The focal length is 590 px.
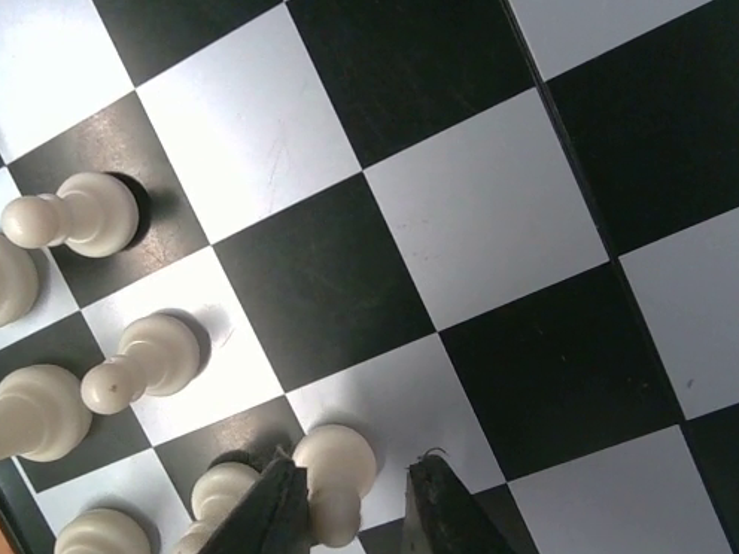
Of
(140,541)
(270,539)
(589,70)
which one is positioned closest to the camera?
(270,539)

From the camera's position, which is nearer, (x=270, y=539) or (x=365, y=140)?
(x=270, y=539)

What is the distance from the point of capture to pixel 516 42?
9.5 centimetres

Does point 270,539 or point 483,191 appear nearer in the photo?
point 270,539

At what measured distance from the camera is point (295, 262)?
0.350ft

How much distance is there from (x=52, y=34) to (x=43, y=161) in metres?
0.02

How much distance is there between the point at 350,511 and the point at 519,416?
4.0 cm

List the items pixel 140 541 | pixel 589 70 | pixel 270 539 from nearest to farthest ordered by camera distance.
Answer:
pixel 270 539, pixel 589 70, pixel 140 541

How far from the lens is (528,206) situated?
9.9cm

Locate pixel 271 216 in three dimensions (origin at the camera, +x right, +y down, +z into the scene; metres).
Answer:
(-0.018, -0.011, 0.106)

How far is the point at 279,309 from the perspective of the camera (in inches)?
4.28

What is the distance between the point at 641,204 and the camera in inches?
3.82

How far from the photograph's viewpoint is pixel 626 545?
0.11 m

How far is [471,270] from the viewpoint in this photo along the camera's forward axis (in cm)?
10.3

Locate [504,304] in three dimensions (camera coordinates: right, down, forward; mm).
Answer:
(24, 5, 103)

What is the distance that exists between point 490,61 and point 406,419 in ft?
0.21

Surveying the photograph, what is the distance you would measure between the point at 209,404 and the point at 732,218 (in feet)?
0.32

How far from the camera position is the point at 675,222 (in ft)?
0.32

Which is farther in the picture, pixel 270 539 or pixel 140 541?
pixel 140 541

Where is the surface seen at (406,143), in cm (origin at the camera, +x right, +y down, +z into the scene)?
(0.6, -2.3, 10.0)

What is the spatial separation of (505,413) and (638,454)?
24 millimetres

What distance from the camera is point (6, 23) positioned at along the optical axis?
0.349 ft

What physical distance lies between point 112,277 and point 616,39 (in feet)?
0.32
